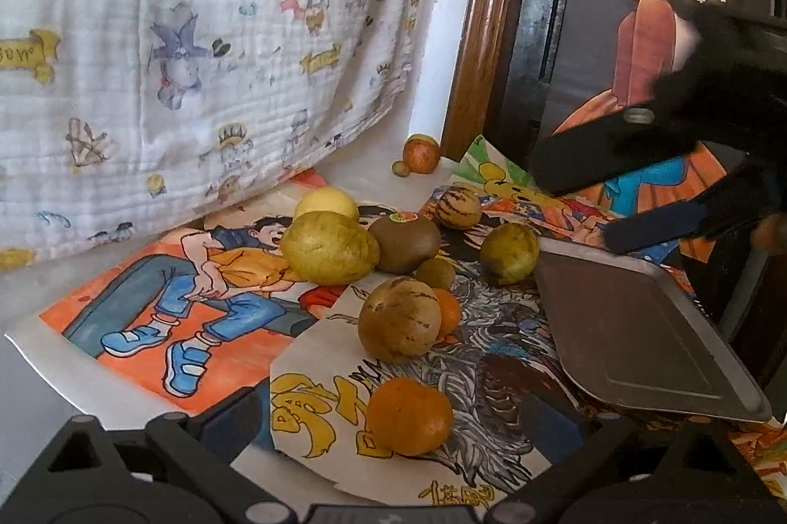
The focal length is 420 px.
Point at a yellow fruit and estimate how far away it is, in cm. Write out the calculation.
Position in the image: (323, 199)
Edges: (300, 201), (356, 205)
Size in pixels = √((356 - 300)² + (205 - 201)²) = 56 px
Actual size ≈ 4.7 cm
Depth = focal length · actual size / size in pixels = 420 · 4.7 / 56 = 35.2 cm
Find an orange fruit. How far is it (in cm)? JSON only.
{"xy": [407, 416], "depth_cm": 16.8}
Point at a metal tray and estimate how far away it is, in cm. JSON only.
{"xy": [634, 340], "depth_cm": 31.8}
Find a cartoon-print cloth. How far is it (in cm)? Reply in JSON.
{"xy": [140, 64], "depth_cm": 19.7}
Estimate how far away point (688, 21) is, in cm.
68.1
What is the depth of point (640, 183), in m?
0.904
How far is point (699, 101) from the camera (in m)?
0.076
